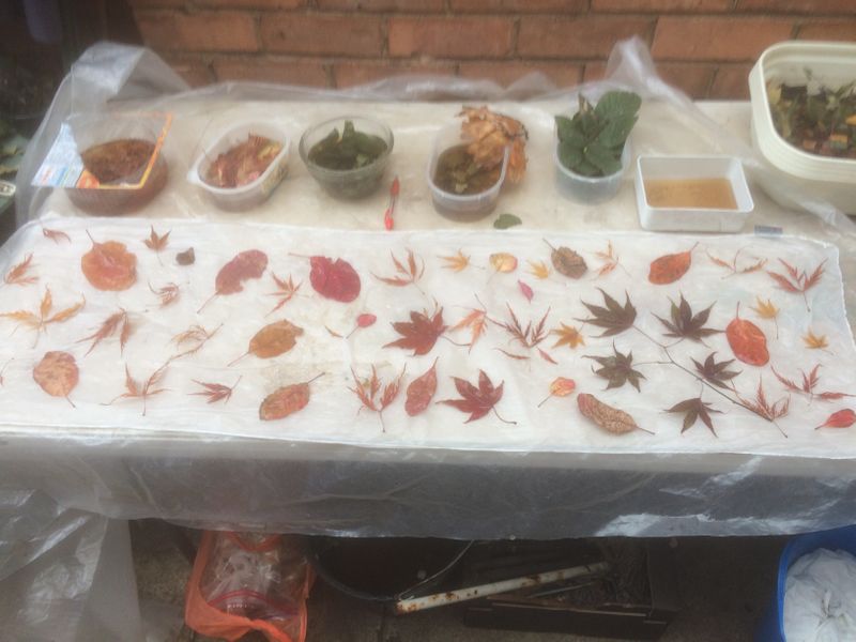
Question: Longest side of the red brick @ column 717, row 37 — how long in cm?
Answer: 21.4 cm

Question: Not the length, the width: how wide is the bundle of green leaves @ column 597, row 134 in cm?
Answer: 13.5 cm

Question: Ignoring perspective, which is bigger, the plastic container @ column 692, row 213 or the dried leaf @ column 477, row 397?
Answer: The plastic container

